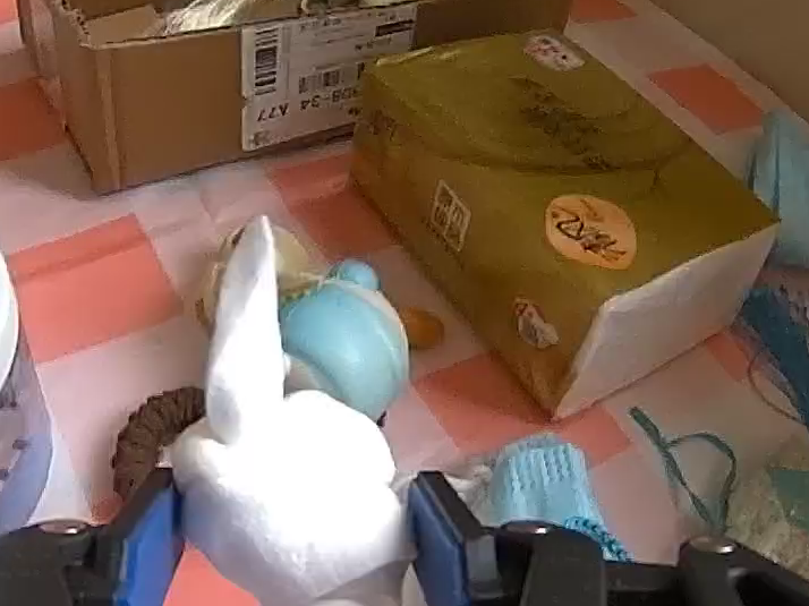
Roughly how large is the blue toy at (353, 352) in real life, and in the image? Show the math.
Physical size: about 4.3 cm
Opposite edges: (312, 280), (387, 411)
Apparent size = sqrt((387 - 312)^2 + (411 - 280)^2) = 151 px
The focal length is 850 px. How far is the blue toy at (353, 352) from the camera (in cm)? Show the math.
Distance = focal length * physical size / apparent size = 850 * 4.3 / 151 = 24.2 cm
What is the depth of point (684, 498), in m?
0.249
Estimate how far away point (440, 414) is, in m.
0.269
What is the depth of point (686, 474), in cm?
25.5
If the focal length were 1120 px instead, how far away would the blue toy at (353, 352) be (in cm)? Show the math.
Distance = focal length * physical size / apparent size = 1120 * 4.3 / 151 = 31.9 cm
